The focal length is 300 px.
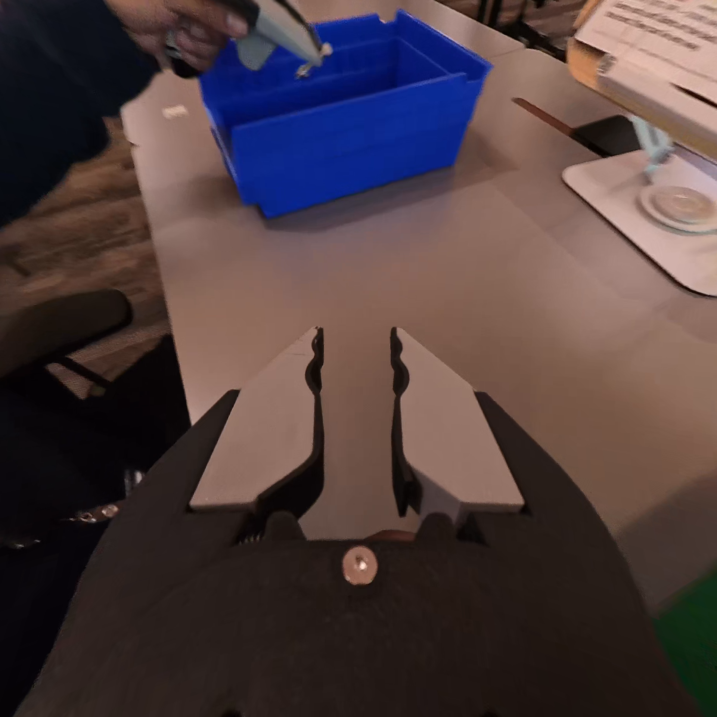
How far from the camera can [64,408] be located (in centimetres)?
38.1

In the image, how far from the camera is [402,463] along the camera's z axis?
72mm

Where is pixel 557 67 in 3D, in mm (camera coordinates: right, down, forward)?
(363, -532, 549)

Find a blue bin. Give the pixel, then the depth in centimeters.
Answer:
(341,155), 32.8 centimeters

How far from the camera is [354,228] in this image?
0.35 metres

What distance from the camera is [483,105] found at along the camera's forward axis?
48.7 centimetres

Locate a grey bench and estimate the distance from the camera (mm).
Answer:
(388,252), 333 mm

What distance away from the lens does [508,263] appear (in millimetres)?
321

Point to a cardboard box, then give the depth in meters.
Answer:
(651, 70), 0.252 meters

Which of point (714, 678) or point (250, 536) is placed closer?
point (250, 536)

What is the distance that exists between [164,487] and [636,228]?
477 mm

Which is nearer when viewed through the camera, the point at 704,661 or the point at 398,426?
the point at 398,426

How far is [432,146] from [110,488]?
0.51m

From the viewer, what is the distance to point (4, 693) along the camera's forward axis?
7.19 inches

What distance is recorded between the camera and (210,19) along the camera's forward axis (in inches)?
10.31

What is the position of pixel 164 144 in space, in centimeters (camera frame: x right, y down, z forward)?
(-29.1, -32.1, 45.2)

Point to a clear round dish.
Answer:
(680, 205)

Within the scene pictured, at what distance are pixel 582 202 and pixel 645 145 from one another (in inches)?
3.15

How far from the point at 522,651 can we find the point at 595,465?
0.24m

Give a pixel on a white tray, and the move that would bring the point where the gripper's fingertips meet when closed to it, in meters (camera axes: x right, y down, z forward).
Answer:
(621,200), offset (0.316, -0.175, 0.207)

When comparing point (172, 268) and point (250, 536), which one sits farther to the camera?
point (172, 268)

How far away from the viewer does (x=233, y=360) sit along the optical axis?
272 millimetres
